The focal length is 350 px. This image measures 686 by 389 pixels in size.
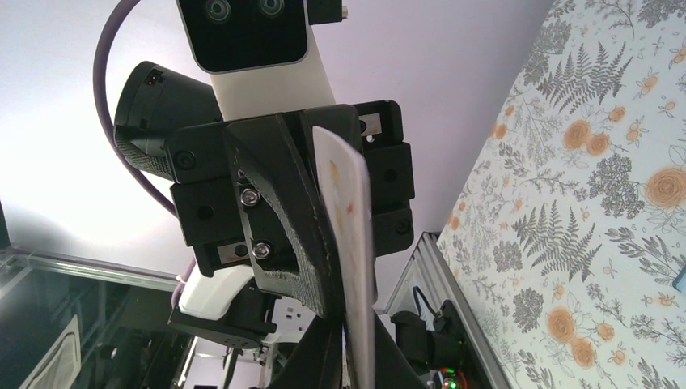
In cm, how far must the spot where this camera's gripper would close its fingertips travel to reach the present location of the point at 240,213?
5.9

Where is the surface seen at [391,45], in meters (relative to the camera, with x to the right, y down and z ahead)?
(0.088, -0.280, 0.640)

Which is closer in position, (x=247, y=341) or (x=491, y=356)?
(x=247, y=341)

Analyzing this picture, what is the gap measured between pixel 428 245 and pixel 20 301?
13.988 feet

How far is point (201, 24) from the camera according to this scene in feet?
0.393

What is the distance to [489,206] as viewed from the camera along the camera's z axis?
0.624m

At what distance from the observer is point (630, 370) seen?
0.342 m

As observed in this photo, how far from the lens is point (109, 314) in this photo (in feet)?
12.654

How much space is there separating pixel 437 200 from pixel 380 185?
0.684 metres

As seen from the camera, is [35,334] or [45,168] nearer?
[45,168]

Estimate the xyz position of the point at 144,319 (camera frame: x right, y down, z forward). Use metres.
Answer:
(-0.556, 0.338, 0.956)

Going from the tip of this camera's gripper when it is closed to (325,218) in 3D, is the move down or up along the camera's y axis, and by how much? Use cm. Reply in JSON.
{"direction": "up", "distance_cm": 2.9}

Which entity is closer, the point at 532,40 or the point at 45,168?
the point at 532,40

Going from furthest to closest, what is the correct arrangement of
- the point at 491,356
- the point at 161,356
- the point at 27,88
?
the point at 161,356 > the point at 27,88 > the point at 491,356

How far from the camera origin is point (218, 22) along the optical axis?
12.1 cm

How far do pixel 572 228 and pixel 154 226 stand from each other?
2.648ft

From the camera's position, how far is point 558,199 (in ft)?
1.563

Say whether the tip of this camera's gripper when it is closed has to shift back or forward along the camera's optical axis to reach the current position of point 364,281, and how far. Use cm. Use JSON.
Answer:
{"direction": "back", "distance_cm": 2.8}

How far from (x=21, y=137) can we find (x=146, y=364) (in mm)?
4350

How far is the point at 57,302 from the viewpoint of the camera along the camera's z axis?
11.622 ft

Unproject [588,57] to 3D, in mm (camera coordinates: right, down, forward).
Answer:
(341, -196, 481)

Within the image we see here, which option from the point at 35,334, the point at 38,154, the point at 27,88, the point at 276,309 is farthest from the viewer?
the point at 35,334

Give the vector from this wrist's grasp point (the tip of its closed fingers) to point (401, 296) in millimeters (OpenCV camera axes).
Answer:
(144, 217, 790)

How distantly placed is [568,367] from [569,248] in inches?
5.57

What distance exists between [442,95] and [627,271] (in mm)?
444

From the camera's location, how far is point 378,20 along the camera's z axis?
2.027 feet

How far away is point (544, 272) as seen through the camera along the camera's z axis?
1.551 ft
